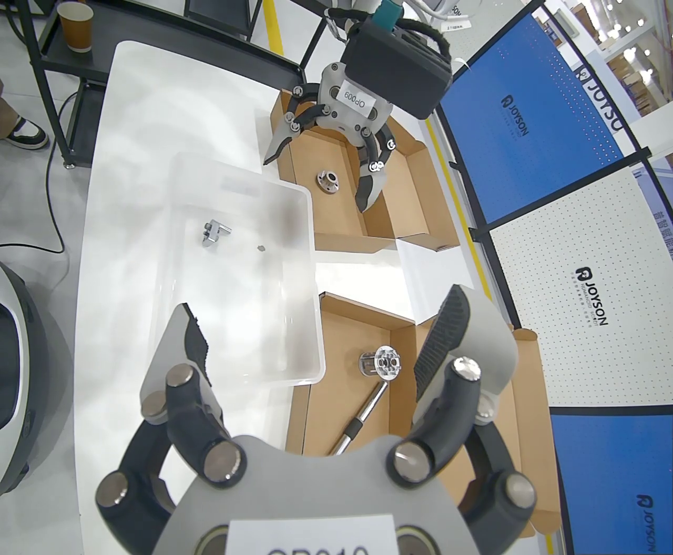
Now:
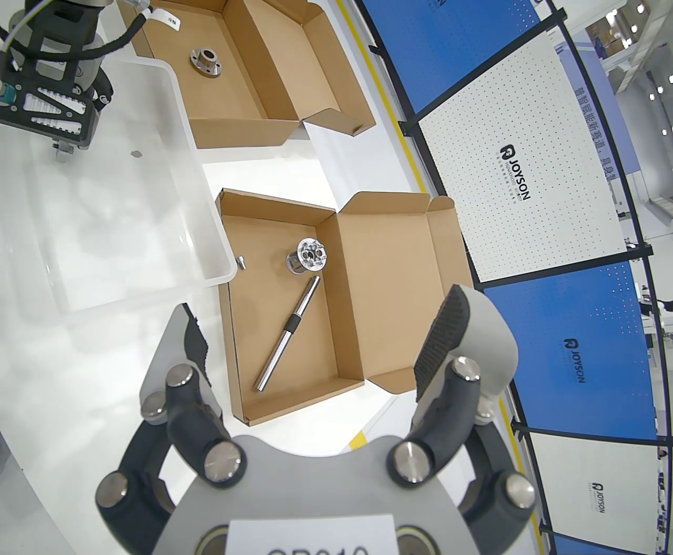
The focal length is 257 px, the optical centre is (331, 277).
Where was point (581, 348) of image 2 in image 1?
[655, 508]
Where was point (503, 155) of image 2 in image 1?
[579, 276]
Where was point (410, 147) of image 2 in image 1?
[478, 253]
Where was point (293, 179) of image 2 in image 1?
[377, 283]
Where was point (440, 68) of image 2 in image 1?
[514, 185]
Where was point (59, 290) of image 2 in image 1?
hidden
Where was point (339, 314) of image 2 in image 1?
[400, 431]
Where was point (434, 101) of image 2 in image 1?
[505, 213]
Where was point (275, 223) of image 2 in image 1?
[355, 322]
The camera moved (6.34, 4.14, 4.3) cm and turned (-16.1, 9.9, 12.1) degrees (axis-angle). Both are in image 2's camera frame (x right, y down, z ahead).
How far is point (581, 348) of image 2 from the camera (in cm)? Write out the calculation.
Same point in image 1: (655, 508)
Lens distortion: too large to triangulate
Depth ≈ 168.6 cm
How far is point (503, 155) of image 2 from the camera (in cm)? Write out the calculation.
Same point in image 1: (579, 276)
Lens distortion: too large to triangulate
Depth ≈ 164.2 cm
